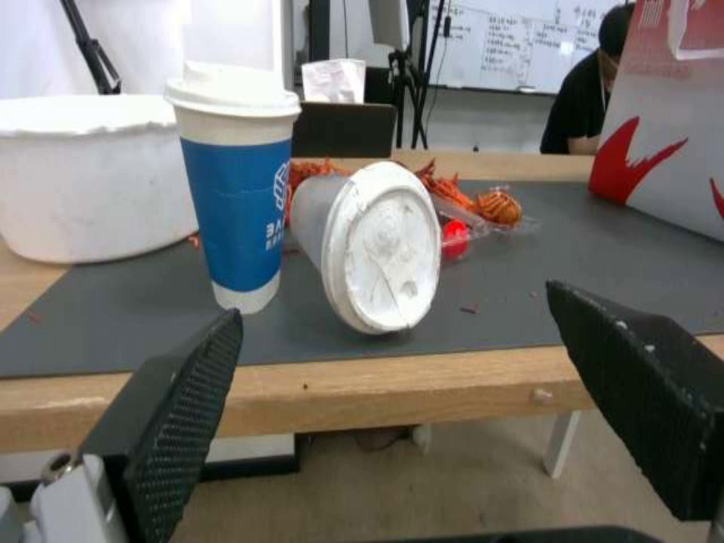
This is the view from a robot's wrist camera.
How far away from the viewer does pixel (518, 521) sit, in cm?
around 104.2 cm

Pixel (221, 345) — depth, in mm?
around 104 mm

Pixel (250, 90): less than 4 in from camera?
no

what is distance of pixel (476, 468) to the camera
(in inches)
around 46.0 in

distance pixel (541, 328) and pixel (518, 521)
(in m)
around 0.980 m

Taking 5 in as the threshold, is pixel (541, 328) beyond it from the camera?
yes

